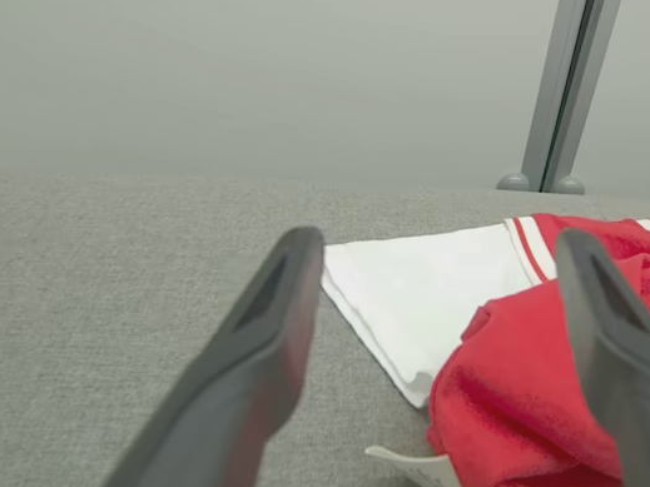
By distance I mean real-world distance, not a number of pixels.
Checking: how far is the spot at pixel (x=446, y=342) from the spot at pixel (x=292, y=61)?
Estimated: 18.1 in.

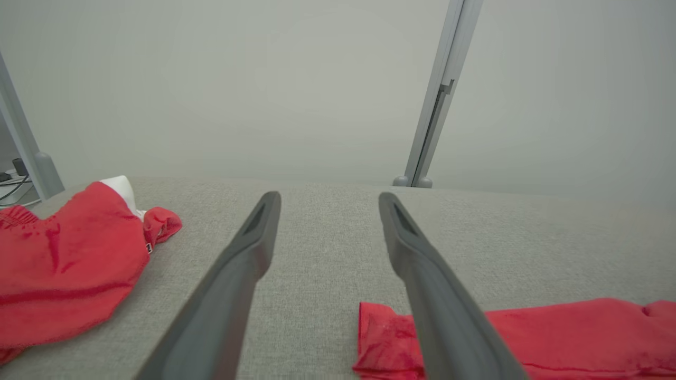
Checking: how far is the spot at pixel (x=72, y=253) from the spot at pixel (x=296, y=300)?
Estimated: 6.6 in.

